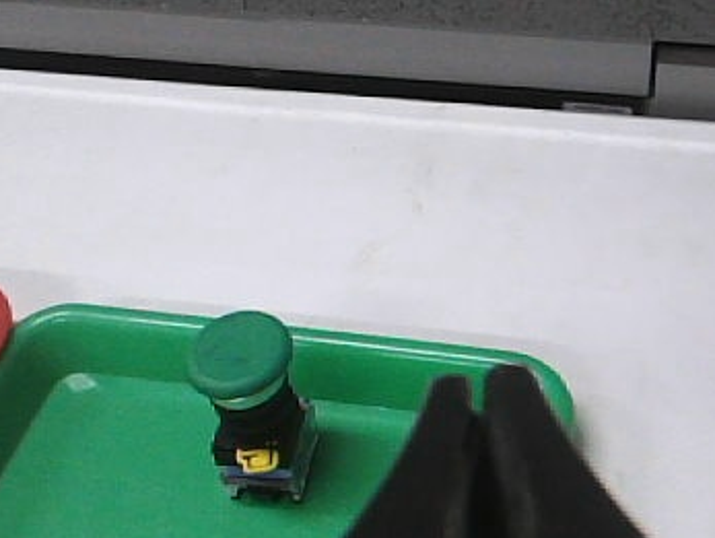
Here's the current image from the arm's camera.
Comparing pixel column 345, row 126 with pixel column 713, row 233, the nearer to the camera is pixel column 713, row 233.
In the real scene, pixel column 345, row 126 and pixel column 687, row 184 are separated by 193mm, point to point.
Pixel column 71, row 363 is at a depth of 478mm.
Looking through the camera, pixel column 536, row 487 is about 87mm away.
